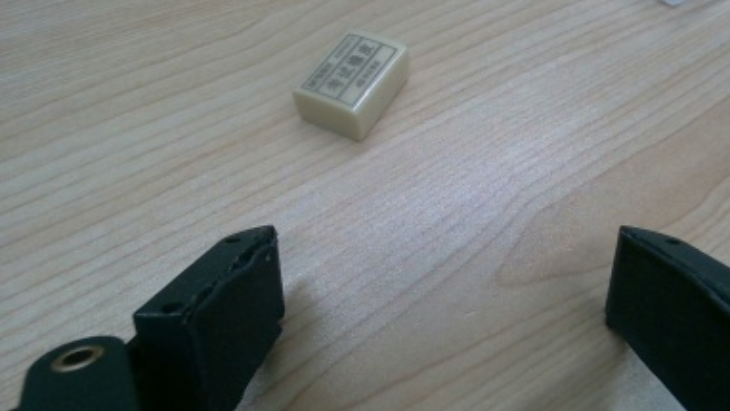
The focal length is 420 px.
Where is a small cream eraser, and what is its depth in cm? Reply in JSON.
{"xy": [344, 96], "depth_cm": 11.8}
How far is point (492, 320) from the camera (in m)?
0.102
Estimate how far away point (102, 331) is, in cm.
10.0
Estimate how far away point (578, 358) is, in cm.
9.7
